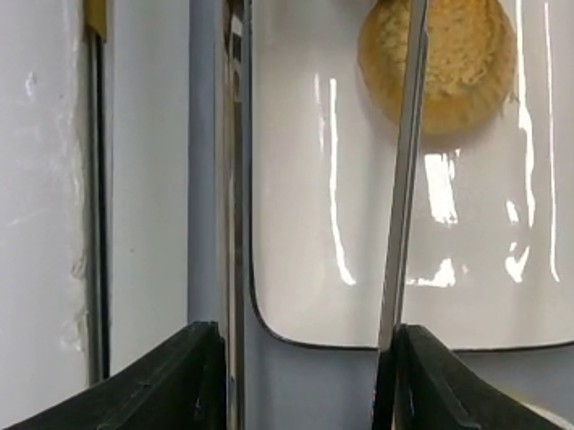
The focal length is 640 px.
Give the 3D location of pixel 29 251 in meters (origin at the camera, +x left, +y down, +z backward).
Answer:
(0.121, 0.018, -0.308)

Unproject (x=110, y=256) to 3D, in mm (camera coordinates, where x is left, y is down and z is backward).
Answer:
(84, 20, -309)

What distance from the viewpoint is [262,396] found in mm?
284

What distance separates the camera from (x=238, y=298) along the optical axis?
291 millimetres

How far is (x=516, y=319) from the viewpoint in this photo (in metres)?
0.251

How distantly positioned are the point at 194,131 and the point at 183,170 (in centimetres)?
1.9

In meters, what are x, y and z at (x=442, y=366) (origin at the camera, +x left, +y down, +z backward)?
(-0.028, 0.027, -0.112)

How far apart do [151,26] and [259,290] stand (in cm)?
14.2

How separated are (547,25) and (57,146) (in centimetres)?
23.0

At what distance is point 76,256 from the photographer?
12.03 inches

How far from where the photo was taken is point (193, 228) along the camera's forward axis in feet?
0.984

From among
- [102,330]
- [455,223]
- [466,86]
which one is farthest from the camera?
[102,330]

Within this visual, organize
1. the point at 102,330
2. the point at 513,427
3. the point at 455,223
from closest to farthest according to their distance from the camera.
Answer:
the point at 513,427 → the point at 455,223 → the point at 102,330

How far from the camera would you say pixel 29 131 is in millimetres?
315

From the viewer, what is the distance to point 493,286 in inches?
10.13

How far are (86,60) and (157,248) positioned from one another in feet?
0.322

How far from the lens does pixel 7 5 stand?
1.061ft

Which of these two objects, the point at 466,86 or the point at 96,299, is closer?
the point at 466,86

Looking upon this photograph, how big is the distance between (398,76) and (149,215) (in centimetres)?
13.4

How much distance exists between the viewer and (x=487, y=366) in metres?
0.271

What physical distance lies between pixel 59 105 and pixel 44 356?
0.391ft

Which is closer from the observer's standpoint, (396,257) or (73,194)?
(396,257)

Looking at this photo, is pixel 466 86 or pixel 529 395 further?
pixel 529 395
